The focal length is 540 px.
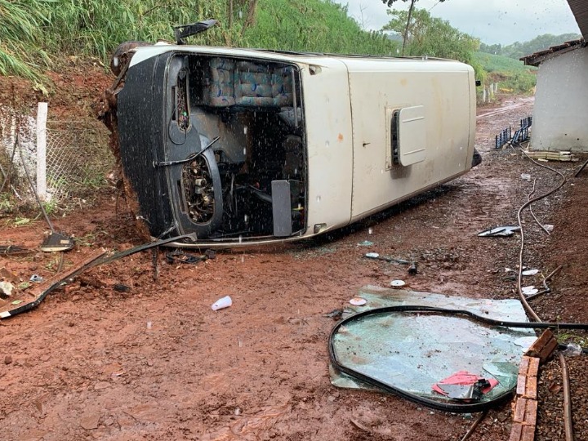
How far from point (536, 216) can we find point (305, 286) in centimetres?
412

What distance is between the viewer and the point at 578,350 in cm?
356

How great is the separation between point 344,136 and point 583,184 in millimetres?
5572

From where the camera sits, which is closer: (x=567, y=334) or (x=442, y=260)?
(x=567, y=334)

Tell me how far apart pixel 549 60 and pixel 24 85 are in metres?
11.8

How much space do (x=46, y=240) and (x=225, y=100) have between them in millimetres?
2542

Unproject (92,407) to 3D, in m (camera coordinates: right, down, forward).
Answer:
(-1.21, 1.12, 3.21)

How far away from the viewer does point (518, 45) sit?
69963 millimetres

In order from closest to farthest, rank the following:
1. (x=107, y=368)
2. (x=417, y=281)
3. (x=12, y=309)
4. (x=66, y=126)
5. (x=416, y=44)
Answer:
(x=107, y=368), (x=12, y=309), (x=417, y=281), (x=66, y=126), (x=416, y=44)

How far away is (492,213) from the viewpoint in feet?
26.0

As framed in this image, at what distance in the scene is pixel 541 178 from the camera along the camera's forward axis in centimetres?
1042

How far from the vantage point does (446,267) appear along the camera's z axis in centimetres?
570

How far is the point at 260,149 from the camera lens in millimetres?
6937

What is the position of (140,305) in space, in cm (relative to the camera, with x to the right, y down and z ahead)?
(-135, 74, 471)

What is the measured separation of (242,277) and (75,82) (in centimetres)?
516

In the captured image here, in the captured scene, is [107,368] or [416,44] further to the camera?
[416,44]

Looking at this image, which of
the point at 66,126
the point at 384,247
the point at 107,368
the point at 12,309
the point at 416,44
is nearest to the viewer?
the point at 107,368

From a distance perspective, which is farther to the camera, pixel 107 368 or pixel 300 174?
pixel 300 174

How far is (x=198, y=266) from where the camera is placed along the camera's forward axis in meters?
5.60

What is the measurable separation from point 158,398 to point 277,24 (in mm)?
13797

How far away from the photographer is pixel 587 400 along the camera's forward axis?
3.00 metres

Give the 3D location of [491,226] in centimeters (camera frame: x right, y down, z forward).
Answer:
(259, 8, 723)

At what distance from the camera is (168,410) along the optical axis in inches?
125
